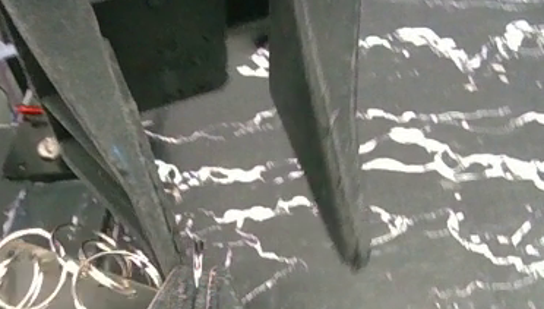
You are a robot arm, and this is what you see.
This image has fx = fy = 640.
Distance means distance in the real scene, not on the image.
Q: what is distance between the point at x=348, y=157 and the point at x=106, y=138
A: about 6.2 cm
Q: Depth reading at the point at x=303, y=205?
A: about 38.8 cm
Q: Depth of the point at x=348, y=157 from the viewer?
A: about 16.6 cm
Q: Depth of the point at x=141, y=138 from the viewer?
A: about 15.7 cm
Q: How far does the camera sit from the point at x=290, y=57?
A: about 17.6 cm
Q: Quick one: depth of the point at x=79, y=79?
A: about 14.5 cm
